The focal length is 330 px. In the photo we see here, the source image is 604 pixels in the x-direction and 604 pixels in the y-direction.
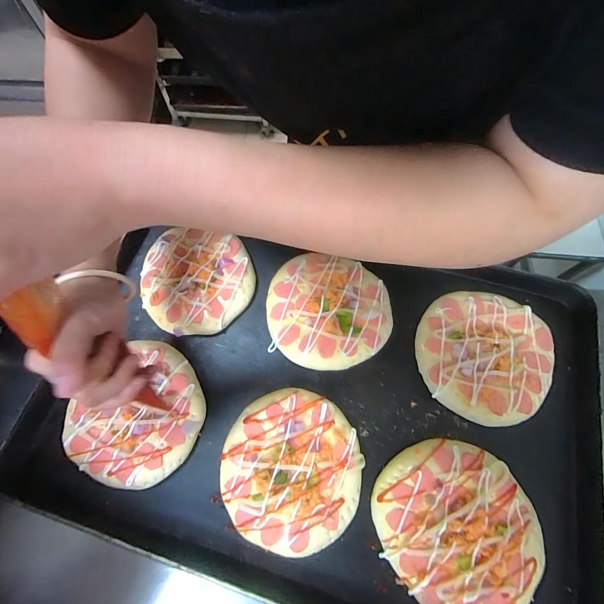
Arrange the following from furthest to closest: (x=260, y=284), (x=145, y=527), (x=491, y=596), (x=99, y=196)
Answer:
(x=260, y=284)
(x=145, y=527)
(x=491, y=596)
(x=99, y=196)

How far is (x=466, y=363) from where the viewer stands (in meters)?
0.365

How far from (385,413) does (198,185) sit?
32.1 cm

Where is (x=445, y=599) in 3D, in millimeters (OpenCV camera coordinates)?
(128, 265, 291)

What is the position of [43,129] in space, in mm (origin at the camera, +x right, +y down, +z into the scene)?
(-116, -77, 146)

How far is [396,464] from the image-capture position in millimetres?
342

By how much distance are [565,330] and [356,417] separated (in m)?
0.281

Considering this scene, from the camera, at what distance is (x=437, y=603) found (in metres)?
0.292

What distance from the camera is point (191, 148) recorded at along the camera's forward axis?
151 millimetres

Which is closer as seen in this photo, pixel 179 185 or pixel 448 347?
pixel 179 185

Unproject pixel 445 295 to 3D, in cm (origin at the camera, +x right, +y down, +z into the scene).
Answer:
(18.1, -0.8, 41.1)

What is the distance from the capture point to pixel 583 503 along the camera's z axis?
33.0cm

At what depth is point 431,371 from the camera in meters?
0.371

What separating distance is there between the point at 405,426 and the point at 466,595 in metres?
0.147

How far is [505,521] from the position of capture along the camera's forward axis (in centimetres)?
31.3

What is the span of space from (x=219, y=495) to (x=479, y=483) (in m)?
0.263

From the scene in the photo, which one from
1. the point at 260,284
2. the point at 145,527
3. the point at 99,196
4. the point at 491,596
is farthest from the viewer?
the point at 260,284

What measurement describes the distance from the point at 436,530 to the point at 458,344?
0.611ft

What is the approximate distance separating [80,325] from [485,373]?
389 mm

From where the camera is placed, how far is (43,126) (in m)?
0.146

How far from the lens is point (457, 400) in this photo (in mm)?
362

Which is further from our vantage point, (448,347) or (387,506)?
(448,347)

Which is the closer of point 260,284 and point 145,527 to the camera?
point 145,527
